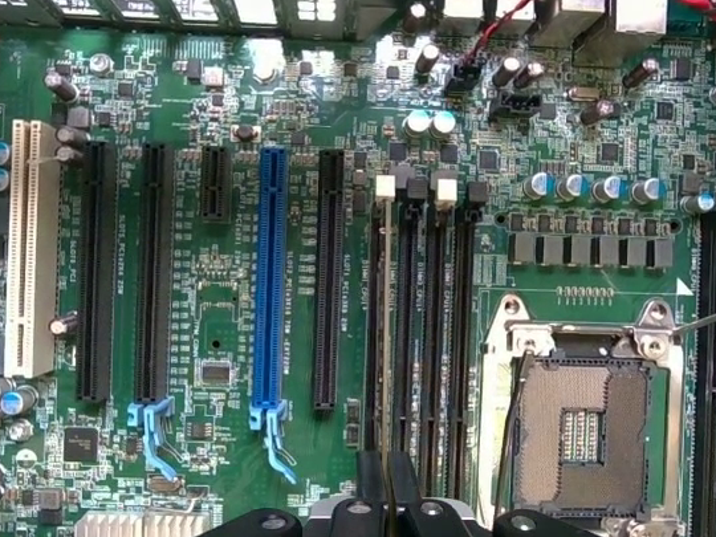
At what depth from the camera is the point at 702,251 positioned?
0.656 feet

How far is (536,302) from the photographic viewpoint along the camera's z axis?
7.74 inches

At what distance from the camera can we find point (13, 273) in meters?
0.171

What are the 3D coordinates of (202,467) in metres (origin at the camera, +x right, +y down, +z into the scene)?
(-0.057, 0.073, 0.189)

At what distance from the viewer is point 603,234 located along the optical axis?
198mm

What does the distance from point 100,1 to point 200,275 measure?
0.098 metres

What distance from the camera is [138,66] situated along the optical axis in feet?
0.618

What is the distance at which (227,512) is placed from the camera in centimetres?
18.9

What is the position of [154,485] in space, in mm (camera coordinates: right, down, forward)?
(-74, 79, 187)

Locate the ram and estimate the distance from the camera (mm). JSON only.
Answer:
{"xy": [383, 333], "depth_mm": 180}

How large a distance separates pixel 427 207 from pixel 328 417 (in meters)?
0.085

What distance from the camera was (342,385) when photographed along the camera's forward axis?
0.631 ft

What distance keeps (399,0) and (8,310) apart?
0.176 meters

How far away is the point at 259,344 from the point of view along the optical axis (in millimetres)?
182

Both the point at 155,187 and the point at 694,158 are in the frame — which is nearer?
the point at 155,187

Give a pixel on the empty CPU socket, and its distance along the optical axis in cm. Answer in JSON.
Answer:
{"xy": [585, 438], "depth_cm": 19.6}

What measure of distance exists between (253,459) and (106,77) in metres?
0.150
